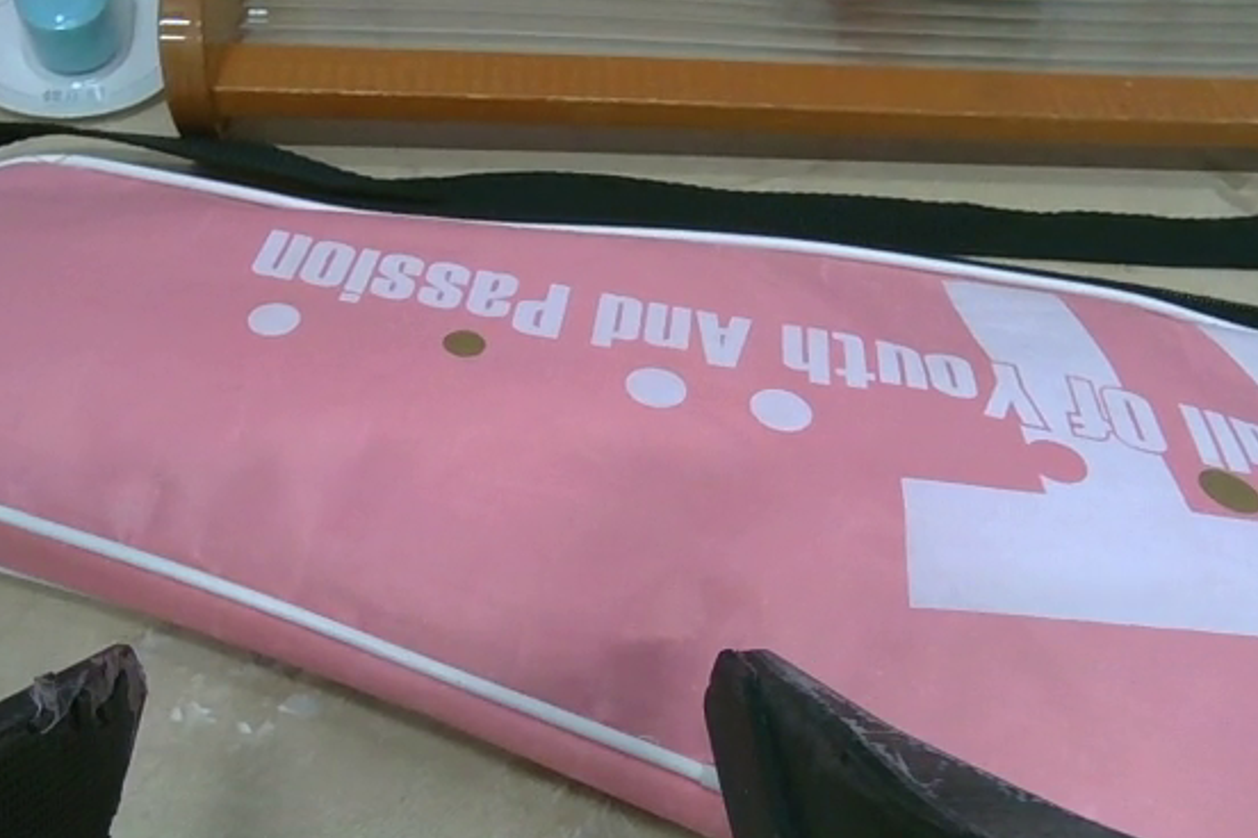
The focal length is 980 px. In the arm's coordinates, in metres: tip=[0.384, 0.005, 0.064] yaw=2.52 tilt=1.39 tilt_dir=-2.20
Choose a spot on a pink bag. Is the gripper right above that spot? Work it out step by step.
Pink bag: at (493, 463)
Spot straight below the gripper: (449, 772)
Offset right in the picture ≈ 0.007 m
Offset up in the picture ≈ 0.045 m
Picture right, in the arm's axes = (cos(yaw), sin(yaw)) = (cos(2.52), sin(2.52)) = (-0.813, 0.582)
Picture up, in the arm's axes = (-sin(yaw), cos(yaw)) = (-0.582, -0.813)
Move = offset right × picture right + offset up × picture up = 0.007 × (-0.813, 0.582) + 0.045 × (-0.582, -0.813) = (-0.032, -0.033) m
Goal = tip + move = (0.384, 0.005) + (-0.032, -0.033) = (0.352, -0.028) m
Length of the move = √((-0.032)² + (-0.033)²) = 0.046 m
Lined up (within 0.02 m)? 0.046 ≥ 0.02, so no
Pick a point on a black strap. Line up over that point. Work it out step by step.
Black strap: at (956, 231)
Spot straight below the gripper: (449, 772)
Offset right in the picture ≈ 0.135 m
Offset up in the picture ≈ 0.150 m
Picture right, in the arm's axes = (cos(yaw), sin(yaw)) = (cos(2.52), sin(2.52)) = (-0.813, 0.582)
Picture up, in the arm's axes = (-sin(yaw), cos(yaw)) = (-0.582, -0.813)
Move = offset right × picture right + offset up × picture up = 0.135 × (-0.813, 0.582) + 0.150 × (-0.582, -0.813) = (-0.197, -0.043) m
Goal = tip + move = (0.384, 0.005) + (-0.197, -0.043) = (0.187, -0.038) m
Length of the move = √((-0.197)² + (-0.043)²) = 0.202 m
Lined up before the move (within 0.02 m)? 0.202 ≥ 0.02, so no
